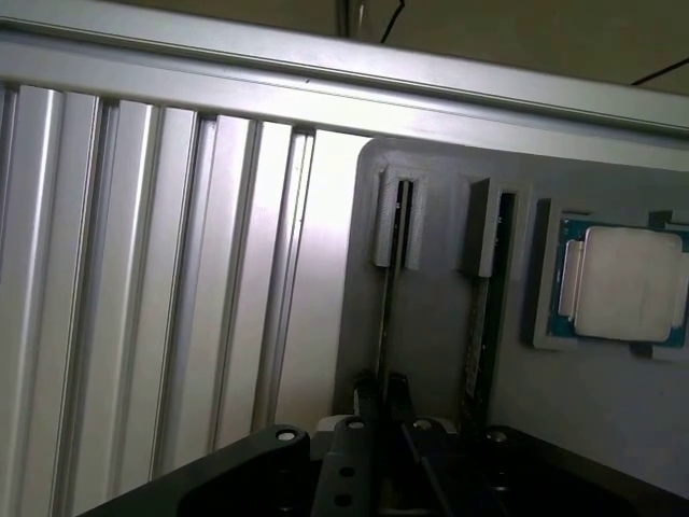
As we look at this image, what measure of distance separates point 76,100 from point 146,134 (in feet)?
0.101

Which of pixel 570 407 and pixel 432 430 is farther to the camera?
pixel 570 407

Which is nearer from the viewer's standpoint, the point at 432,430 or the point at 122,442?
the point at 432,430

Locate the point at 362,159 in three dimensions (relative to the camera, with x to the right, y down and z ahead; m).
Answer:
(0.008, -0.042, 0.173)

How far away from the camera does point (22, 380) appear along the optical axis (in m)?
0.174

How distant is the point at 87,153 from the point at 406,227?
0.133 metres

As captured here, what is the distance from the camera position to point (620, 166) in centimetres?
17.2

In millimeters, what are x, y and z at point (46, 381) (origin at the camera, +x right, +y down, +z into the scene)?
(-124, 49, 175)

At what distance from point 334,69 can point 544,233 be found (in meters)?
0.106

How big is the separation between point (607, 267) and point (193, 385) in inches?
6.76

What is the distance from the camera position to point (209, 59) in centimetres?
17.3

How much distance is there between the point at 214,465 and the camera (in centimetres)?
8.5

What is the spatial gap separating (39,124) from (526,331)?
0.216 meters

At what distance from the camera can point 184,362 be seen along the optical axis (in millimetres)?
178

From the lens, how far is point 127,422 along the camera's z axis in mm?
177

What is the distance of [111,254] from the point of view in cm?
17.4

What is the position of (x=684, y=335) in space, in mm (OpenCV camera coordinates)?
(133, 28, 164)

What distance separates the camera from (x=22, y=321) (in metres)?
0.173

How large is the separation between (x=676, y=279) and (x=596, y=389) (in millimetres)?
53

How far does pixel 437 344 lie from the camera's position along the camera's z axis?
173mm

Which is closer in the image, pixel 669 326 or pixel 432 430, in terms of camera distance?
pixel 432 430
